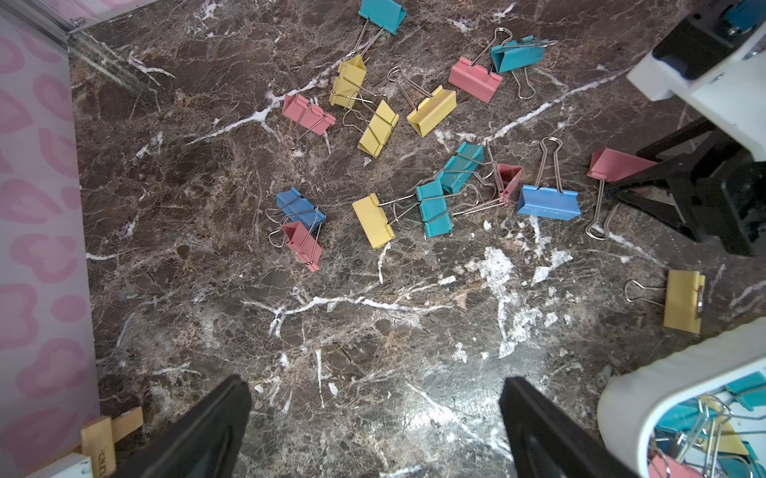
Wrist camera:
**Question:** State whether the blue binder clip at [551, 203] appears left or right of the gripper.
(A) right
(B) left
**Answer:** A

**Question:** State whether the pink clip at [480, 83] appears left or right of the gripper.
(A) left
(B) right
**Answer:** B

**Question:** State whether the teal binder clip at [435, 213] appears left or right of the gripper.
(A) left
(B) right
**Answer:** B

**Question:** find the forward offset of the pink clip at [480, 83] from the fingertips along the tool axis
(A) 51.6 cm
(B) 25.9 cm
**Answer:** B

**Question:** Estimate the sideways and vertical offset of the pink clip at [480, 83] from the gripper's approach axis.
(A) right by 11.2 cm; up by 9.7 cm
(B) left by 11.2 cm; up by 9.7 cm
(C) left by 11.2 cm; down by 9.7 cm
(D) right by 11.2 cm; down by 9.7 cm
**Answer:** A

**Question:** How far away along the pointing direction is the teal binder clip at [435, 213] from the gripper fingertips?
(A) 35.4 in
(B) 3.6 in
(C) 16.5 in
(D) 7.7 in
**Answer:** D

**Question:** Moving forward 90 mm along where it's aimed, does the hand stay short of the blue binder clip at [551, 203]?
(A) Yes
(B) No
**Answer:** A

